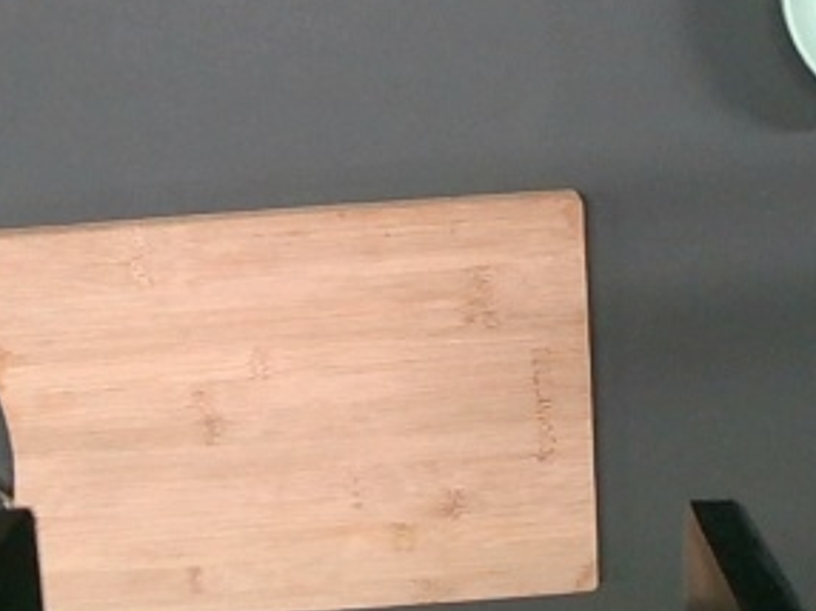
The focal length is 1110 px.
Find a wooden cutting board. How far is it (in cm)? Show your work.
Location: (309, 409)
Edges: (8, 432), (589, 389)
Apparent size = √((589 - 8)² + (432 - 389)²) = 583 px
Actual size ≈ 32.4 cm
Distance = focal length × actual size / apparent size = 1110 × 32.4 / 583 = 61.7 cm
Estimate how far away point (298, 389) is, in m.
0.610
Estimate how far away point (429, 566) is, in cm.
63.6
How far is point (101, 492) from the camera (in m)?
0.624
